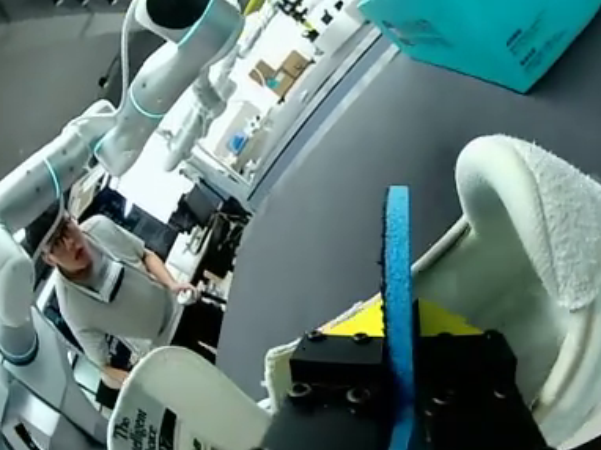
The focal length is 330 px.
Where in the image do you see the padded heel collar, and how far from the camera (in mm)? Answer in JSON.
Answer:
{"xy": [570, 243], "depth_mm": 51}

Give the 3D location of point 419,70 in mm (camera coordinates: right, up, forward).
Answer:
(176, 242, 450)

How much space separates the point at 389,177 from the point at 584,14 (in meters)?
0.27

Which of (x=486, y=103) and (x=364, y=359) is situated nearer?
(x=364, y=359)

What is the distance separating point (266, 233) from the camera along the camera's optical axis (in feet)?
2.40

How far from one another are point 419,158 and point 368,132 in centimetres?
18.8

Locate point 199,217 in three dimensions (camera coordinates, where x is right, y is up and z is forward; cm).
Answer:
(-74.5, 3.2, 233.3)

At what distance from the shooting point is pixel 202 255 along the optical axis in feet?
6.63

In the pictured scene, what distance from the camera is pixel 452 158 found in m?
0.27

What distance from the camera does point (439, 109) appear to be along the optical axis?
33.0 centimetres

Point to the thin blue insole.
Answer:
(398,249)

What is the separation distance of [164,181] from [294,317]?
5.11 m

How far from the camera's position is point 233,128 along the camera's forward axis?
446.5 centimetres

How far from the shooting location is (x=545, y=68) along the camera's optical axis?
7.67 inches

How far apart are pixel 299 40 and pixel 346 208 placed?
13.317 ft

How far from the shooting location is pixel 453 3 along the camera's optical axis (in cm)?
17.9

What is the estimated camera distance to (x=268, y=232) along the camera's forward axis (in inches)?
28.33

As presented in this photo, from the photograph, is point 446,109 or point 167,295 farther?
point 167,295

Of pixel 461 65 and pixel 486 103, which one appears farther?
pixel 461 65
